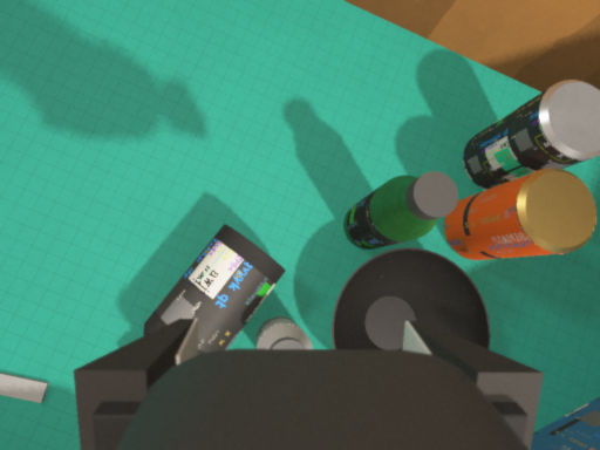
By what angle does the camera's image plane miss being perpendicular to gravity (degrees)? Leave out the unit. 10
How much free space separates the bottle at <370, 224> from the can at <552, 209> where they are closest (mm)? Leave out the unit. 56
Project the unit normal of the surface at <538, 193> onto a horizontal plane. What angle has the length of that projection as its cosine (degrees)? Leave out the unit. 90
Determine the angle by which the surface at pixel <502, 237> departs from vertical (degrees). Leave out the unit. 0
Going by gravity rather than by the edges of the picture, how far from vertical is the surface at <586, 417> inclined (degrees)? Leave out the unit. 0
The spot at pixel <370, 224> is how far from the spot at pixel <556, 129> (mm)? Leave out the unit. 159
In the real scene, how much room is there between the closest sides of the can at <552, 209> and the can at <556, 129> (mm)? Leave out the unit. 12
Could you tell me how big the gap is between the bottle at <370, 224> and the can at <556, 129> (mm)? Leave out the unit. 98
